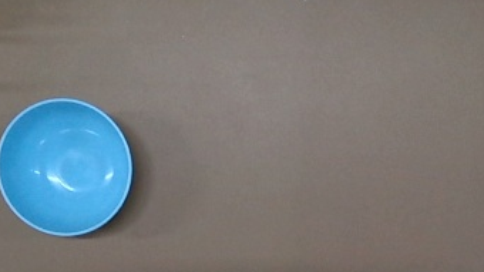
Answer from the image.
Does the blue bowl located at (x=64, y=164) come in narrower than 8 cm? True or false? Answer: false
Toward which side of the image, left or right, must the blue bowl located at (x=64, y=164) move to be horizontally centred? Answer: right
